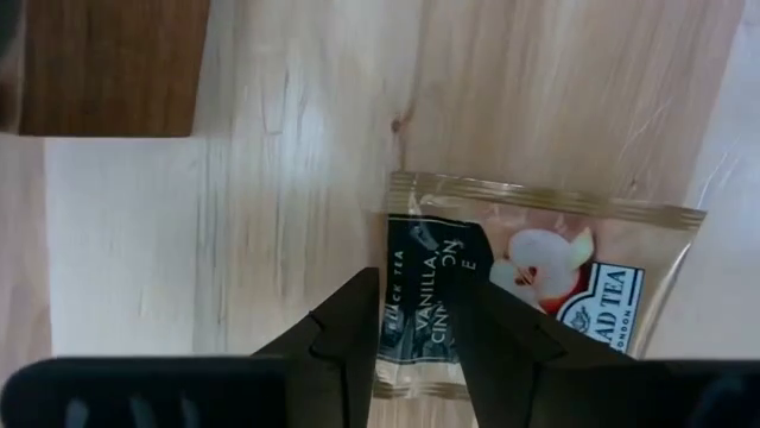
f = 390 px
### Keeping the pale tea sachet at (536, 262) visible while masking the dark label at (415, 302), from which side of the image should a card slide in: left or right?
Left.

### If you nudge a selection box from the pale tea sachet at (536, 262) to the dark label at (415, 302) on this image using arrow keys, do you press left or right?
Left.

